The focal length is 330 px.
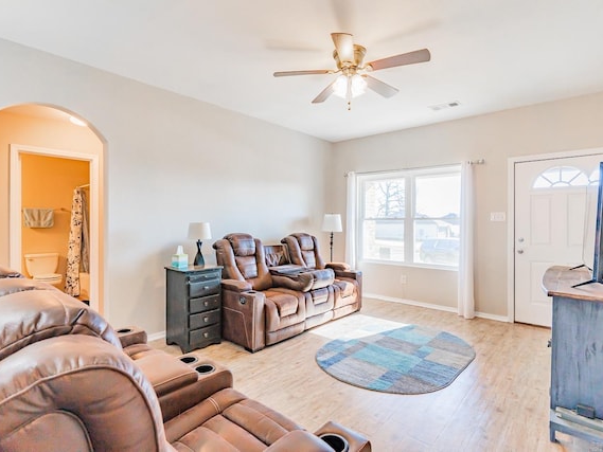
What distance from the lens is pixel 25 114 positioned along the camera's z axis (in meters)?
3.87

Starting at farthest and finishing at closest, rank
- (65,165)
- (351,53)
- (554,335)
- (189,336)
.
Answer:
(65,165)
(189,336)
(351,53)
(554,335)

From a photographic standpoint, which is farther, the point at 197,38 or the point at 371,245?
the point at 371,245

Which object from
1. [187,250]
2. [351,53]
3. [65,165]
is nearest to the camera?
[351,53]

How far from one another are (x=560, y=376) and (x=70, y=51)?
4.48m

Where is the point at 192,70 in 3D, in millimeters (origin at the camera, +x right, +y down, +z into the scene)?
(-1082, -1545, 3292)

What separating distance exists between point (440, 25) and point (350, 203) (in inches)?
140

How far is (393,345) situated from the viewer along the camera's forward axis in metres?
3.52

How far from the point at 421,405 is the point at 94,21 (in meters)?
3.75

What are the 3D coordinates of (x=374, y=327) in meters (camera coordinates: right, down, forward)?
(0.90, 1.25, 4.11)

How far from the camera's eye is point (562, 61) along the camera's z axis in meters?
3.08

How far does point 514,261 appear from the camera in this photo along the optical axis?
14.3ft

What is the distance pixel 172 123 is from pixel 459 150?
12.8ft

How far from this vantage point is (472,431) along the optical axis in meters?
2.14

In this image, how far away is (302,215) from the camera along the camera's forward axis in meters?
5.71

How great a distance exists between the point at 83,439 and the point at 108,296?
10.1ft

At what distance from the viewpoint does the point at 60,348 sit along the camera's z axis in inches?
26.5

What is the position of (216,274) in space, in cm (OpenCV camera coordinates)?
(-92, 53, 361)

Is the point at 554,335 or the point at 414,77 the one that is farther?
the point at 414,77

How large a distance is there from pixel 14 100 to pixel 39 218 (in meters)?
3.08

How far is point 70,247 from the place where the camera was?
5.12m

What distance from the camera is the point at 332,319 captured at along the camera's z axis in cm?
433

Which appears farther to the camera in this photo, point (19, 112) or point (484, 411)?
point (19, 112)
